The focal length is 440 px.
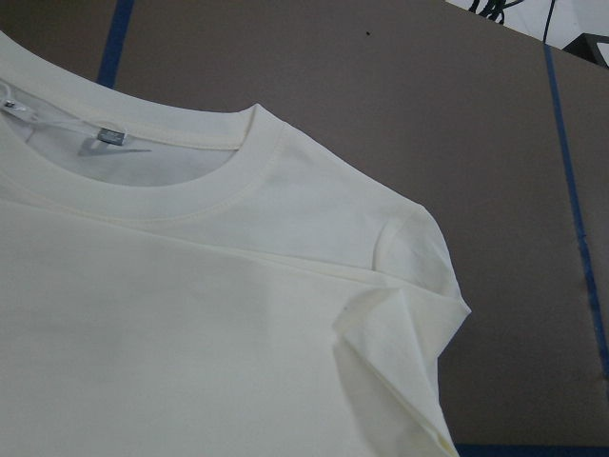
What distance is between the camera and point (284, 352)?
26.0 centimetres

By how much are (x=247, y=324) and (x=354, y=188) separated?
0.415 ft

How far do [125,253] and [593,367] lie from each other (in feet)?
1.168

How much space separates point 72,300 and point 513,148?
0.370 m

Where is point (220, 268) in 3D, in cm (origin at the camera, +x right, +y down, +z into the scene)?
(-5.0, 2.2, 26.4)

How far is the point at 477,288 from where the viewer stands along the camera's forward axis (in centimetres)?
33.1

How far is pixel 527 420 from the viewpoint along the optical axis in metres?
0.310

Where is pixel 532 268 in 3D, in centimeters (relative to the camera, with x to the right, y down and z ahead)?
(18.5, 3.0, 35.9)

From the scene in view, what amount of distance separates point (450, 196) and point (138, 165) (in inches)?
9.16

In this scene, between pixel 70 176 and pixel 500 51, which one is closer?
pixel 70 176

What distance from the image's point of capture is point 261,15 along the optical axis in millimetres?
341

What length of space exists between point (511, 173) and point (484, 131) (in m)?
0.044

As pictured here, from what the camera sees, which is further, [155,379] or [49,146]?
[49,146]

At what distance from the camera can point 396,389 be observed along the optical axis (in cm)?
28.0

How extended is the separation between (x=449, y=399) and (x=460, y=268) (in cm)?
9.5

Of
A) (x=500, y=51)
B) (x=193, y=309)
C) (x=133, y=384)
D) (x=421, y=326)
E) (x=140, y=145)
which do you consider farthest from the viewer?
(x=500, y=51)

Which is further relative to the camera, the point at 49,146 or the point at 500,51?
the point at 500,51

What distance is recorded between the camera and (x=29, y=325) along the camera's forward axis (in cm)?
21.8

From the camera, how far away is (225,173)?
11.27 inches

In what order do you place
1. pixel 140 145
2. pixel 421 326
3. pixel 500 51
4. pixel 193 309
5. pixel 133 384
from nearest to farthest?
pixel 133 384 → pixel 193 309 → pixel 140 145 → pixel 421 326 → pixel 500 51

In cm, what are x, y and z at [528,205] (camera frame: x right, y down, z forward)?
(19.3, -2.2, 38.2)

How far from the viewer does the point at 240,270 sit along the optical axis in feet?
0.878

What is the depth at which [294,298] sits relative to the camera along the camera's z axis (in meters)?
0.275
